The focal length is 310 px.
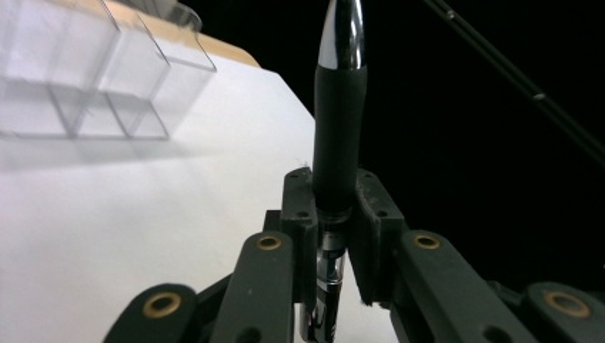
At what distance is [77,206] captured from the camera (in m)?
0.197

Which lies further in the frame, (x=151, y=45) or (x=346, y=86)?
(x=151, y=45)

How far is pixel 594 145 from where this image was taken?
2.840 feet

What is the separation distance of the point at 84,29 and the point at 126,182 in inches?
4.23

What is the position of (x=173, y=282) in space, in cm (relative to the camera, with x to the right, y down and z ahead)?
(-8.6, 7.4, 20.6)

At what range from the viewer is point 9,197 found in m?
0.175

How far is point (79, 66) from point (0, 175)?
0.255 feet

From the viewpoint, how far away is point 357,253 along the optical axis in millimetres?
90

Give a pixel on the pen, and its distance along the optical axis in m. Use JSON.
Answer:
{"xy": [340, 122], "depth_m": 0.082}

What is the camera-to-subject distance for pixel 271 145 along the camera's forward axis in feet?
1.385

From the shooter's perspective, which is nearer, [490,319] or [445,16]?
[490,319]

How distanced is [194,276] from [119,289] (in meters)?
0.050

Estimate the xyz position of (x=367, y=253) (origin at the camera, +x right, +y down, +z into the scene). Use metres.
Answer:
(0.017, 0.021, 0.081)

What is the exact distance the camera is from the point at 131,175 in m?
0.241

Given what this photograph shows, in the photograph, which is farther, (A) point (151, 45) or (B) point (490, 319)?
(A) point (151, 45)

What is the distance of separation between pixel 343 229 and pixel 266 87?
48.6 centimetres

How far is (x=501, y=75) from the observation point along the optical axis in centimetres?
95.6

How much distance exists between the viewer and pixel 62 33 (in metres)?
0.166
